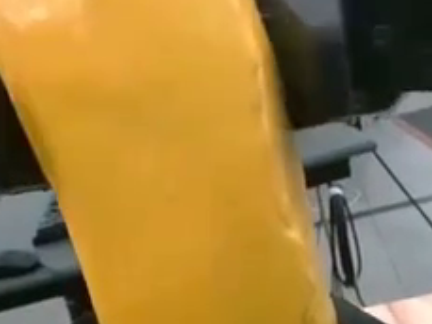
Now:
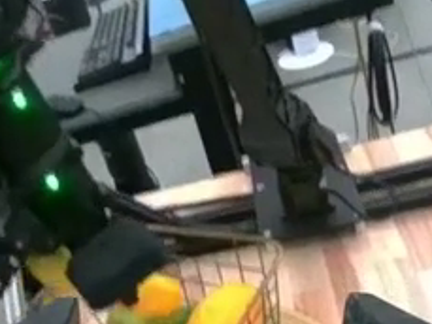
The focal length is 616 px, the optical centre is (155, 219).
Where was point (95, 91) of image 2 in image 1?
[54, 245]
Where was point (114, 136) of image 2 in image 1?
[72, 291]
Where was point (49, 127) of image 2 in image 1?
moved
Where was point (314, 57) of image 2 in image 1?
hidden
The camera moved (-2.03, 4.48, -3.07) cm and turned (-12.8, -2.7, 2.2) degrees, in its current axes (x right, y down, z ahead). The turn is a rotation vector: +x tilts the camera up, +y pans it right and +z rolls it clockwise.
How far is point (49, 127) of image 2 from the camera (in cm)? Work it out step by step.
In image 1: it moved, so can't triangulate
Depth by eye ≈ 38.9 cm
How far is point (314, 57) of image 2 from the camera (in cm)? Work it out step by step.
In image 1: hidden, so can't triangulate
Depth by eye ≈ 317.0 cm
